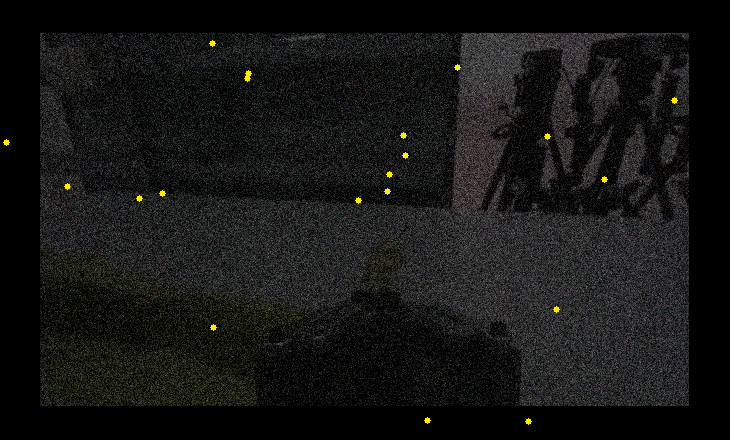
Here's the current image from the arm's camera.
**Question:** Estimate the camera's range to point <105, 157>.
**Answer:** Looking through the camera, point <105, 157> is about 145.6 cm away.

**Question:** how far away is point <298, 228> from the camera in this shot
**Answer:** In this image, the depth of point <298, 228> is roughly 51.3 cm.

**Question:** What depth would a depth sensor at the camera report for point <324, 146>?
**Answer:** Point <324, 146> appears at a camera distance of 142.2 cm.

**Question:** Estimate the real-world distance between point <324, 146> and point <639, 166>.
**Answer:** Between point <324, 146> and point <639, 166>, the distance is 113.4 cm.

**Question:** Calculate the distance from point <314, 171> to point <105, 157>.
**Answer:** A straight line from point <314, 171> to point <105, 157> would be 103.8 cm long.

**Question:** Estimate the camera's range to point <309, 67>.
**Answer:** The depth of point <309, 67> is 131.9 cm.

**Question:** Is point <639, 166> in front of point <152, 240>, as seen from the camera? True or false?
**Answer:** false

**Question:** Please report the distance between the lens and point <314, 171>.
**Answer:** Point <314, 171> sits 111.6 cm from the camera.

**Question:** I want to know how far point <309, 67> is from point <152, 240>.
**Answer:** Going straight from point <309, 67> to point <152, 240> covers 105.0 cm.

